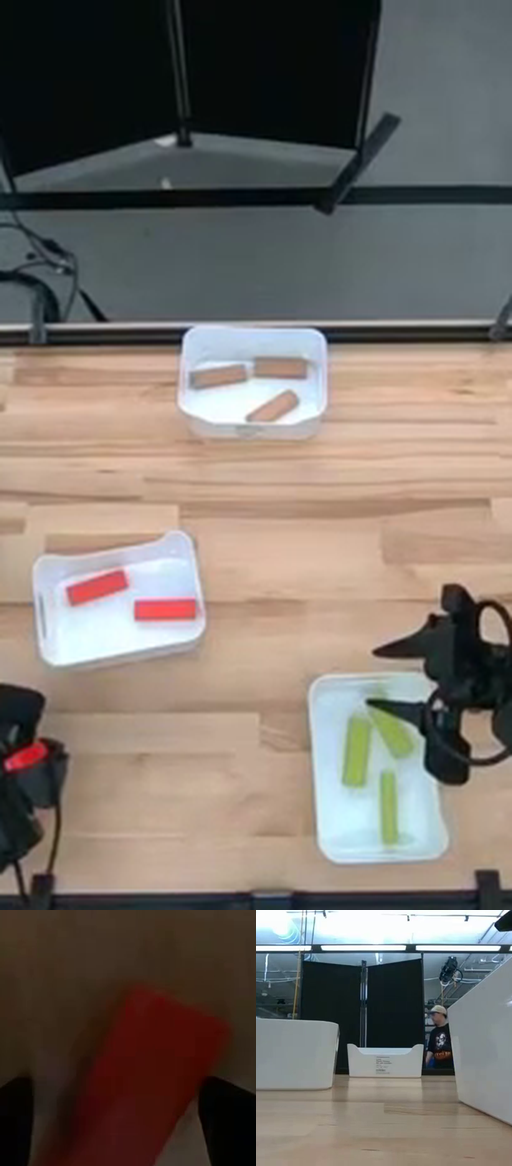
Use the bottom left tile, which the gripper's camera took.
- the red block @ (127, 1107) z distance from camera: 0.112 metres.
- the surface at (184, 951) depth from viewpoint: 0.103 metres.
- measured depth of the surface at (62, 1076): 0.111 metres.
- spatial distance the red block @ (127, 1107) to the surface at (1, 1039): 0.039 metres.
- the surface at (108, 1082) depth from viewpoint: 0.109 metres.
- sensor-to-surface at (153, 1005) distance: 0.103 metres.
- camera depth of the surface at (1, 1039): 0.104 metres.
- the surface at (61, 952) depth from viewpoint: 0.098 metres.
